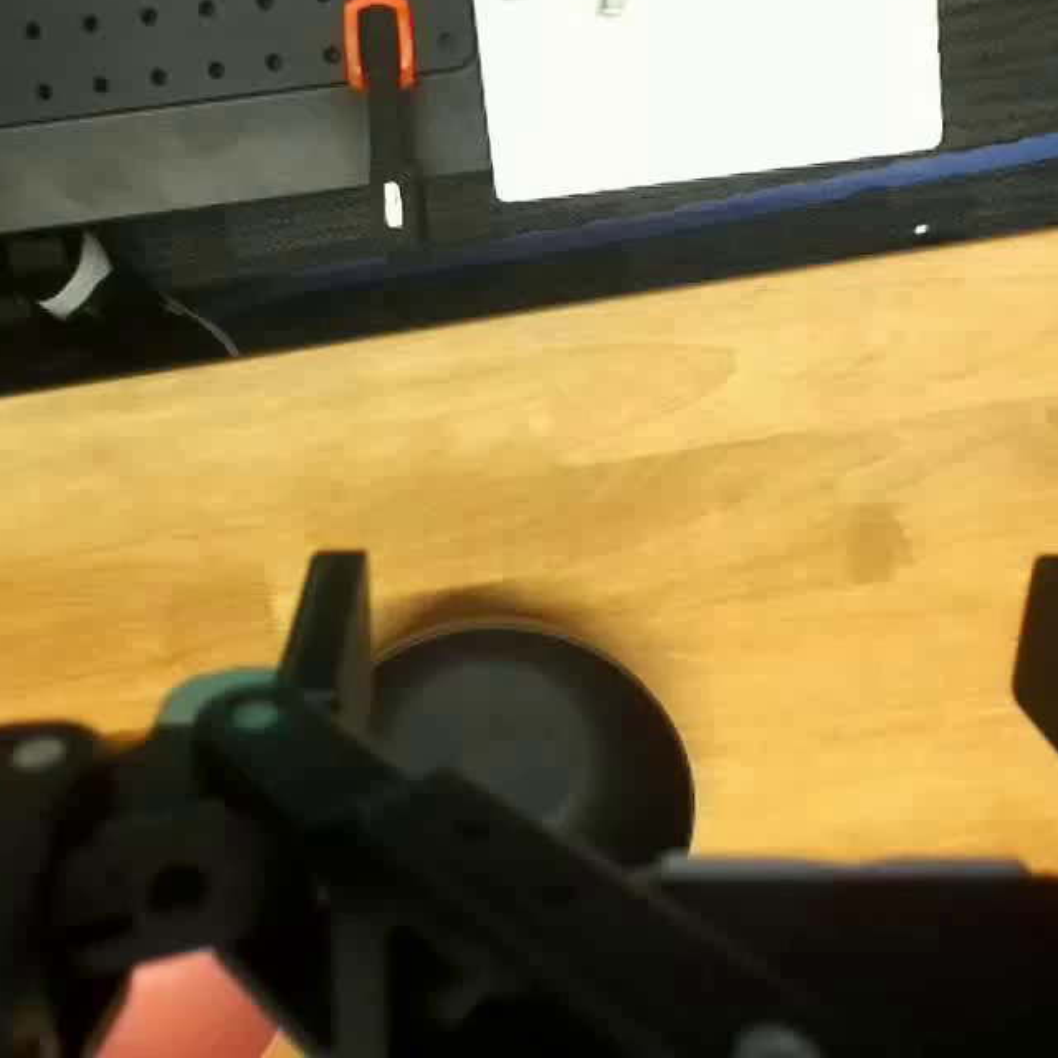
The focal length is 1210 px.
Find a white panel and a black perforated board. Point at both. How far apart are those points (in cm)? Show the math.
White panel: at (711, 48), depth ≈ 53.0 cm
Black perforated board: at (133, 19), depth ≈ 52.6 cm
Offset in the image plane ≈ 25.2 cm
Depth offset = 53.0 - 52.6 = 0.4 cm
Distance = sqrt(offset in the image plane^2 + depth offset^2) = sqrt(25.2^2 + 0.4^2) = 25.2 cm
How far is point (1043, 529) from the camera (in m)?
0.559
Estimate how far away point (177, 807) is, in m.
0.110
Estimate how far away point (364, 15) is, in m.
0.518
